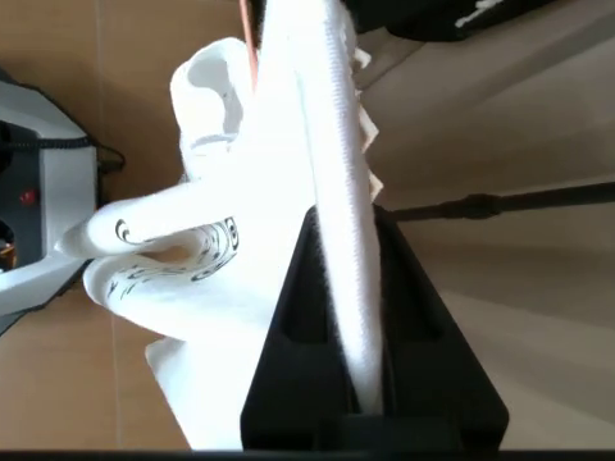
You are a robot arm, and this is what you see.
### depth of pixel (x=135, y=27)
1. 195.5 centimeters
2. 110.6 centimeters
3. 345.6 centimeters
2

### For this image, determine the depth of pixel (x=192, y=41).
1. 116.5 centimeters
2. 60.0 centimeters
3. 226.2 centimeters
1

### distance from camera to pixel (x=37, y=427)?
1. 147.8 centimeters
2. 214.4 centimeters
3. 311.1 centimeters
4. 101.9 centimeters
4

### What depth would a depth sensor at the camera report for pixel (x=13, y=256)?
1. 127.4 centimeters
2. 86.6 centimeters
2

